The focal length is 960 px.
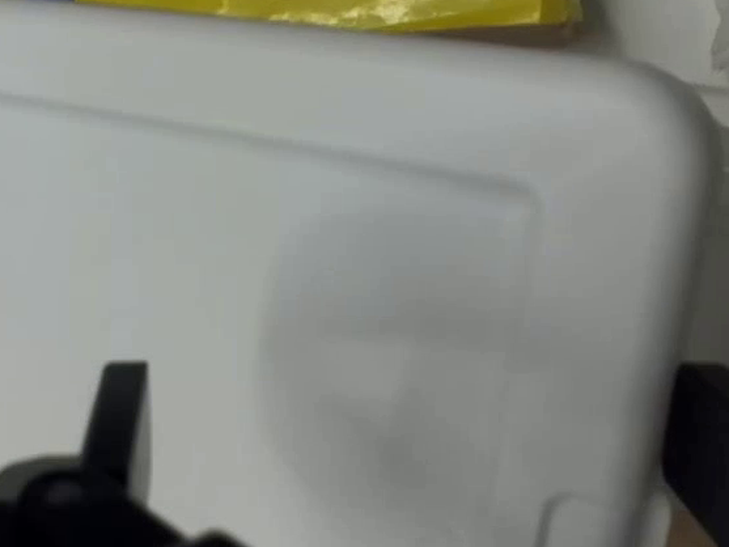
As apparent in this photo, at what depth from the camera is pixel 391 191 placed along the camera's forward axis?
0.568 feet

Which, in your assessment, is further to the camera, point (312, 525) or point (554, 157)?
point (312, 525)

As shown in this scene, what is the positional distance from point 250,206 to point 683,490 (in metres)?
0.089

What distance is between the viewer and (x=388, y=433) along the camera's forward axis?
0.180 metres

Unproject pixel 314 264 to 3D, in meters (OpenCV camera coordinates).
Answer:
(-0.010, -0.002, 0.182)

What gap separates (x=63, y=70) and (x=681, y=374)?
13.1 cm

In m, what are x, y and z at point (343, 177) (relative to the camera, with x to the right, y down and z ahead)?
(-0.004, -0.018, 0.177)

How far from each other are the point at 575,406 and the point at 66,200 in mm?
111

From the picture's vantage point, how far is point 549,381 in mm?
165

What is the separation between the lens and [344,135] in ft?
0.569

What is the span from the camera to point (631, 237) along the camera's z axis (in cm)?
15.7

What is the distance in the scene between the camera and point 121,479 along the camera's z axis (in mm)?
121

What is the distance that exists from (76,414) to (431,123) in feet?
0.336

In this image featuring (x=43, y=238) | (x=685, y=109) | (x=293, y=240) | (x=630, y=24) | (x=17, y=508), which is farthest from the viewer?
(x=630, y=24)

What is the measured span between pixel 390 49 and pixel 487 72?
0.058 ft

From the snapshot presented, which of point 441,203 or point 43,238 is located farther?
point 43,238

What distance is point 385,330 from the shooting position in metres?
0.178

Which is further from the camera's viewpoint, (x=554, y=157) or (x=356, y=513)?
(x=356, y=513)

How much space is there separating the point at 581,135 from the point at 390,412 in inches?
2.34

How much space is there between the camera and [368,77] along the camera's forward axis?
170mm

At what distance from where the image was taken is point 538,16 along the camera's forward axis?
0.245 m

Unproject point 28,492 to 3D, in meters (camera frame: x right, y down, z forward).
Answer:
(-0.040, 0.026, 0.110)

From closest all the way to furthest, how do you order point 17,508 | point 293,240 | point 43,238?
1. point 17,508
2. point 293,240
3. point 43,238
